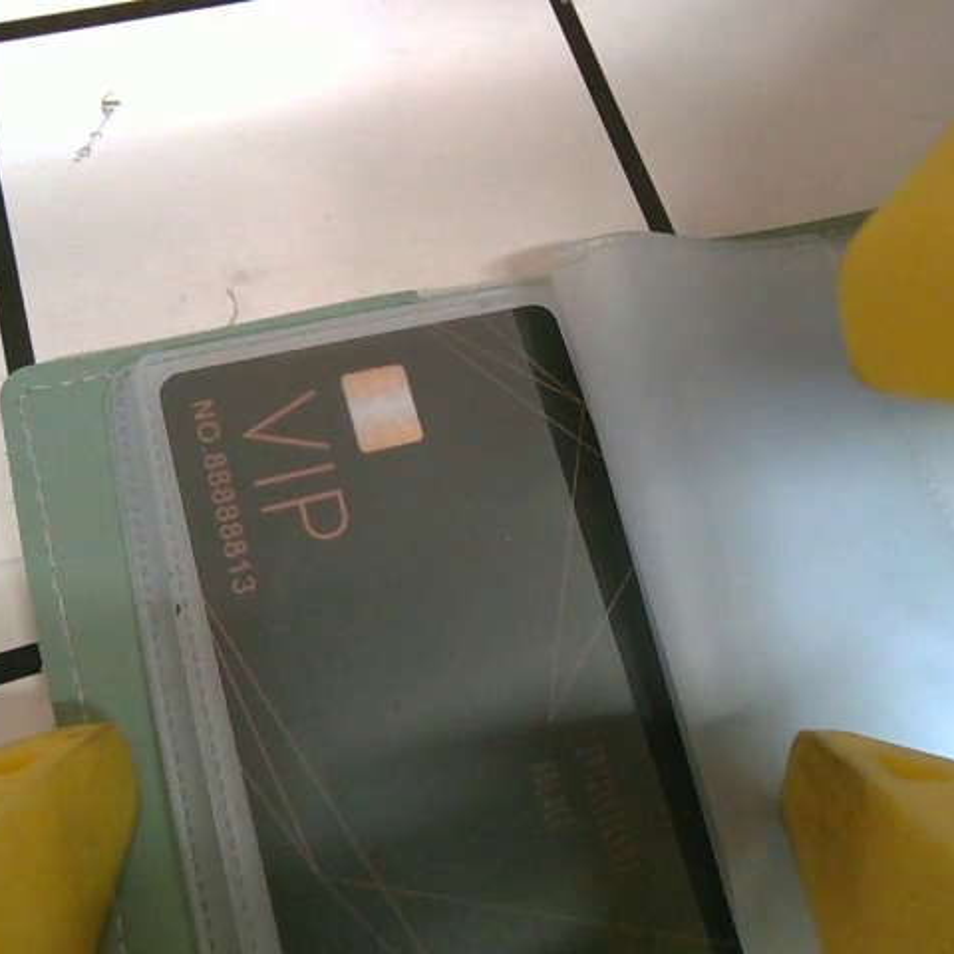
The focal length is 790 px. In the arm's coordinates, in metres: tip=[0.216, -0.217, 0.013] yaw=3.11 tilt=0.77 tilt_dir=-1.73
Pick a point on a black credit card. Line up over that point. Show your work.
Black credit card: pixel (432, 656)
Spot straight below the gripper: (454, 766)
Gap right in the image ≈ -0.002 m
Gap up in the image ≈ 0.013 m
Image right, in the arm's axes = (cos(yaw), sin(yaw)) = (cos(3.11), sin(3.11)) = (-1.000, 0.032)
Image up, in the arm's axes = (-sin(yaw), cos(yaw)) = (-0.032, -1.000)
Move = gap right × image right + gap up × image up = -0.002 × (-1.000, 0.032) + 0.013 × (-0.032, -1.000) = (0.002, -0.013) m
Goal = tip + move = (0.216, -0.217) + (0.002, -0.013) = (0.218, -0.230) m
Distance to move = √(0.002² + (-0.013)²) = 0.013 m
Lined up before the move (within 0.02 m)? 0.013 < 0.02, so yes
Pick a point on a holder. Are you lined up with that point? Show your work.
Holder: pixel (52, 517)
Spot straight below the gripper: (454, 766)
Gap right in the image ≈ -0.052 m
Gap up in the image ≈ 0.030 m
Image right, in the arm's axes = (cos(yaw), sin(yaw)) = (cos(3.11), sin(3.11)) = (-1.000, 0.032)
Image up, in the arm's axes = (-sin(yaw), cos(yaw)) = (-0.032, -1.000)
Move = gap right × image right + gap up × image up = -0.052 × (-1.000, 0.032) + 0.030 × (-0.032, -1.000) = (0.051, -0.032) m
Goal = tip + move = (0.216, -0.217) + (0.051, -0.032) = (0.267, -0.249) m
Distance to move = √(0.051² + (-0.032)²) = 0.060 m
Lined up (within 0.02 m)? 0.060 ≥ 0.02, so no
